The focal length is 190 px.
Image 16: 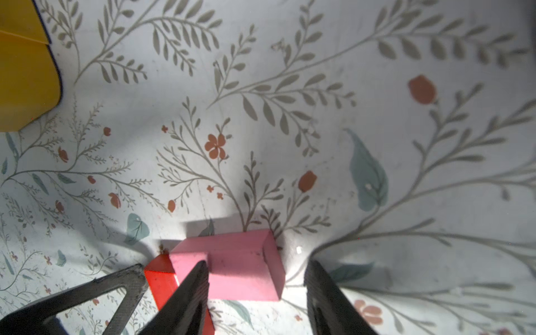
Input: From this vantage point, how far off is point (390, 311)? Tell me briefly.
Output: Depth: 8.7 cm.
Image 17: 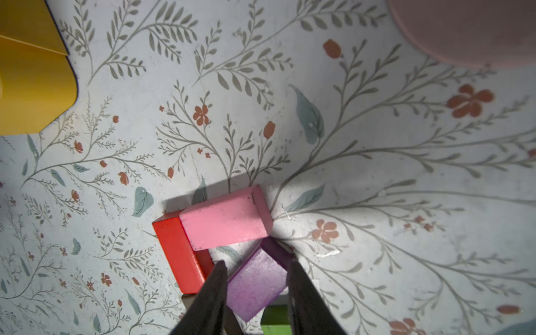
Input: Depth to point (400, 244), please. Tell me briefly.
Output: About 10.8 cm.
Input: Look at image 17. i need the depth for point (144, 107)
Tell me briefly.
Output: 14.1 cm from the camera.
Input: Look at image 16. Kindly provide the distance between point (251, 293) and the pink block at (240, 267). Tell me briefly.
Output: About 1.4 cm.
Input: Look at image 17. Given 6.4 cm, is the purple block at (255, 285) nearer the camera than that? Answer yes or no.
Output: no
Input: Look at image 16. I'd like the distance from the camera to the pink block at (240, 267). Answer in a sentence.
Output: The depth is 9.1 cm.
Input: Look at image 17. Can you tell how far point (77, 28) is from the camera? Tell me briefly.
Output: About 14.3 cm.
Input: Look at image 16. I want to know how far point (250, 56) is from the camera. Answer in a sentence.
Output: That's 8.0 cm.
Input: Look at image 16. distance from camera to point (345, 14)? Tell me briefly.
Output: Roughly 6.6 cm.
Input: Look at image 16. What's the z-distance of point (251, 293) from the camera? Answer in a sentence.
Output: It's roughly 9.3 cm from the lens.
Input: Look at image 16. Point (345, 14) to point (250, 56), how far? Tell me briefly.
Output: Looks like 3.7 cm.
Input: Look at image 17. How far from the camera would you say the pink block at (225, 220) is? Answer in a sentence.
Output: It's about 12.2 cm away.
